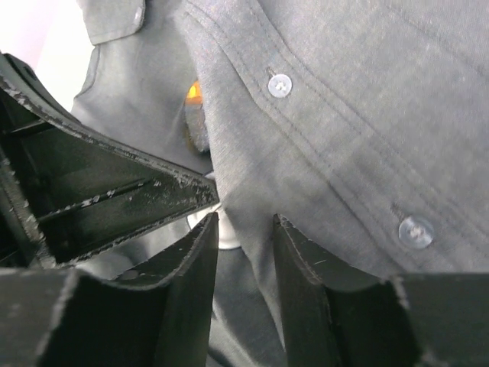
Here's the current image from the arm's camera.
How far forward of the tool tip is the garment located at (252, 191), along the tool axis?
Answer: 1.0 cm
